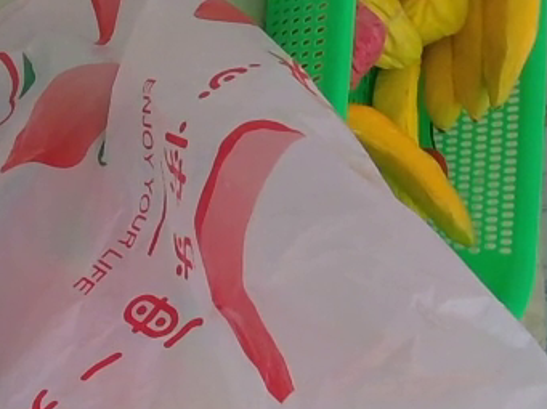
1. what is distance of the point at [469, 162] to the camera
Measure in mm. Digits only.
539
2. Measure the straight-line distance from the point at [233, 188] to the point at [541, 119]. Measure in mm. Digits only.
435
3. The point at [233, 188] closer than 90mm to the lens? Yes or no?
no
4. how far the point at [449, 34] from the point at [498, 294]
Measure in mm. Digits only.
206
5. camera to the point at [254, 82] longer than camera to the point at [541, 119]? Yes or no?
no
6. Along the viewing direction, how far away is the point at [498, 294] in mm? Digits only.
494
7. How far is the point at [254, 82] to the point at [469, 162] in mm? Digits only.
387
8. What distance is the point at [512, 36] from the camera at in mm? Digits only.
468
